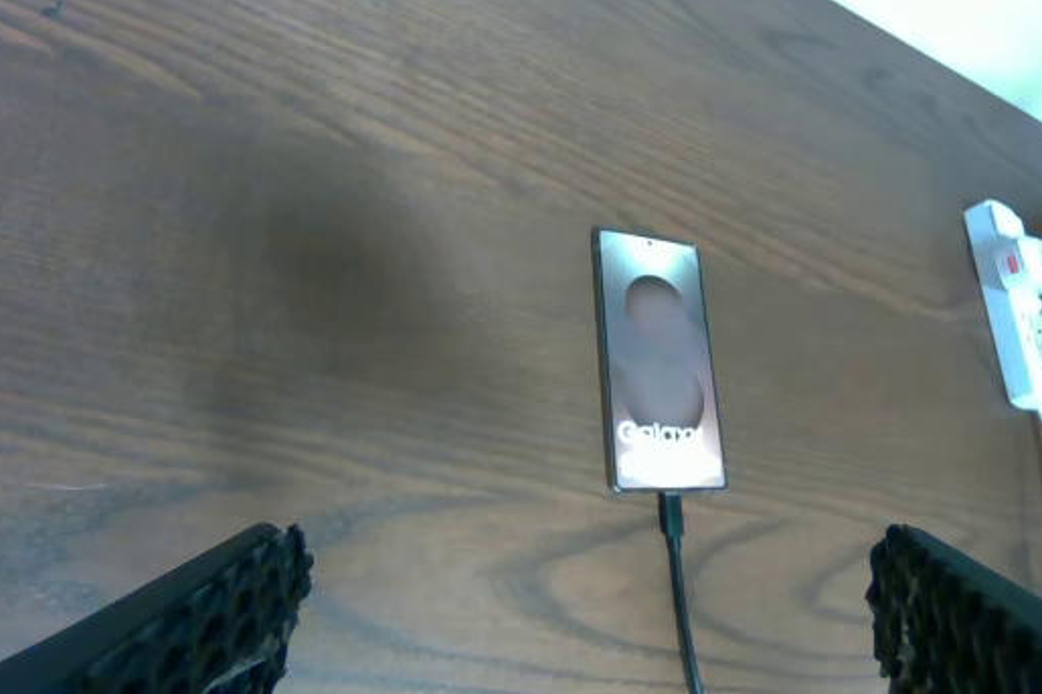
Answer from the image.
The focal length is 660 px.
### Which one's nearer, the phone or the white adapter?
The phone

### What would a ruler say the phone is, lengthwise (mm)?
159 mm

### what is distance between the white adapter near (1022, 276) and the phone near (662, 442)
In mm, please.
419 mm

